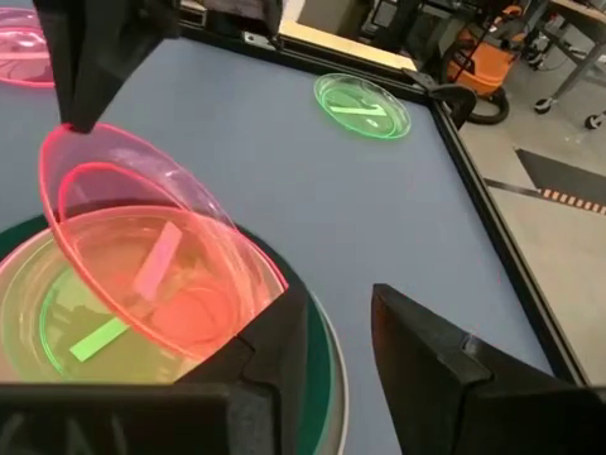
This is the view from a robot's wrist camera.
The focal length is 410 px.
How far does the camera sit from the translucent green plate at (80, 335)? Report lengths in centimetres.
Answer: 24.2 centimetres
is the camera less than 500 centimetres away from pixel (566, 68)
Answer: yes
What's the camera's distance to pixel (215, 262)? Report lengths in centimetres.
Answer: 30.3 centimetres
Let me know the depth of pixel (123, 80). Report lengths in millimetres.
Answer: 223 millimetres
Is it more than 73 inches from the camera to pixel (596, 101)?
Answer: yes
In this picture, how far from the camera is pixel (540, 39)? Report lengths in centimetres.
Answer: 346.9 centimetres
